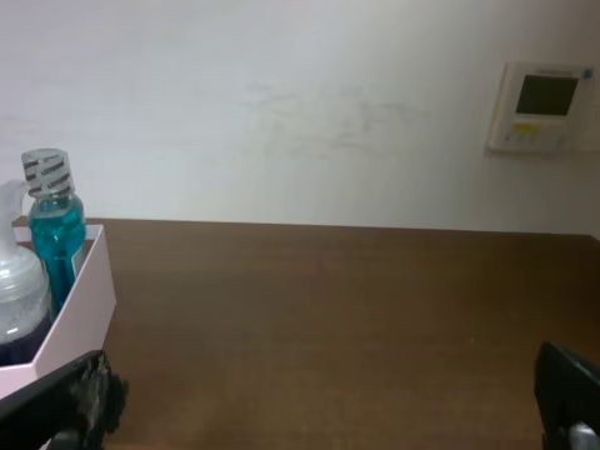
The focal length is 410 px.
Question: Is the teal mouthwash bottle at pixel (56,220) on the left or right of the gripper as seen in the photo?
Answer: left

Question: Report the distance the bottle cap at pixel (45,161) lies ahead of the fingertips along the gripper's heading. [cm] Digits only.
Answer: 22.3

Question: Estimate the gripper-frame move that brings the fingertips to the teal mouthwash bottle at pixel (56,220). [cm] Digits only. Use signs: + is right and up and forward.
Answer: (-19.6, -5.7, 21.2)

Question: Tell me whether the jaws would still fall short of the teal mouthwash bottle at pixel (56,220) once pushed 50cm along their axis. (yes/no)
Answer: No

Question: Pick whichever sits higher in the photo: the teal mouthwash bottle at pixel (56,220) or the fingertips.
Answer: The teal mouthwash bottle at pixel (56,220)

